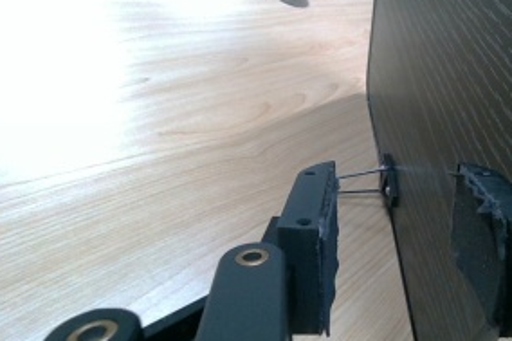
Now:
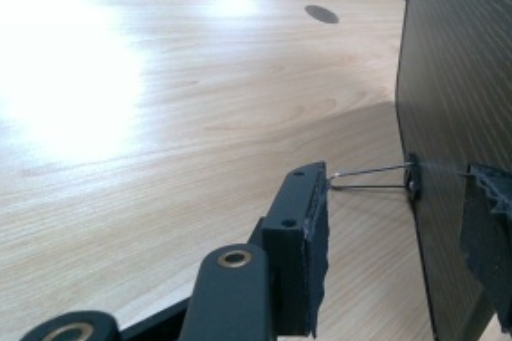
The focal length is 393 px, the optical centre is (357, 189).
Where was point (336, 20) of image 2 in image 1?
[305, 4]
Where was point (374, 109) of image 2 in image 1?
[346, 103]
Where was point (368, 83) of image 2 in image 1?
[341, 74]
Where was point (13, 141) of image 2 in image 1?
out of view
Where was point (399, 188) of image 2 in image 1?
[374, 193]
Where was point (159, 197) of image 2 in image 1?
[104, 218]
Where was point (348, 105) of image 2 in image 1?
[320, 100]
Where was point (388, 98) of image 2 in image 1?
[361, 90]
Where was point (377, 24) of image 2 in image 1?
[351, 7]
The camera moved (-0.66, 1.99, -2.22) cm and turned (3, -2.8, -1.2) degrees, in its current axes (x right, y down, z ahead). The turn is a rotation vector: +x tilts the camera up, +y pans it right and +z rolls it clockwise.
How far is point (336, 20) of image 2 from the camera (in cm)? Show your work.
In image 1: (305, 4)
Lens distortion: small
Corrected for the turn = (305, 4) rotated by (-3, 2.8, 1.2) degrees = (329, 29)
Disparity in y = 29 - 20 = 9 px, too small to triangulate
Depth by eye ≈ 53.8 cm
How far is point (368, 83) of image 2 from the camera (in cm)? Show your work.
In image 1: (341, 74)
Lens distortion: small
Corrected for the turn = (341, 74) rotated by (-3, 2.8, 1.2) degrees = (362, 96)
Disparity in y = 96 - 83 = 13 px
Pixels from centre = 96 - 189 = -93 px
Depth = (focal length * move down - pixels from centre * move ahead) / disparity = (393 * 1.99 - (-93) * (-2.22)) / 13 = (782.07 - 206.46) / 13 = 575.61 / 13 = 44.3 cm
